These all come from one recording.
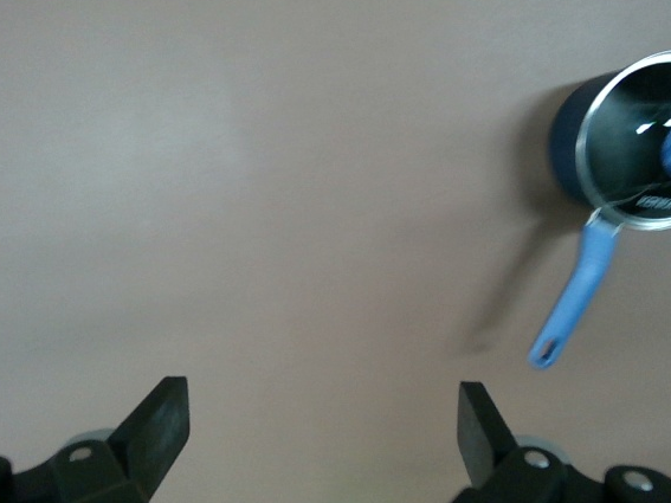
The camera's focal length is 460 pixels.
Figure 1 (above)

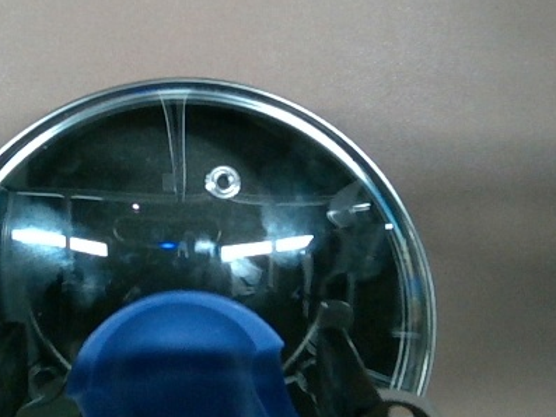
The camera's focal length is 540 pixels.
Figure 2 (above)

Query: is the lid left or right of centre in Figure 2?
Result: left
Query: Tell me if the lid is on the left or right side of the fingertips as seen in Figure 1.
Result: right
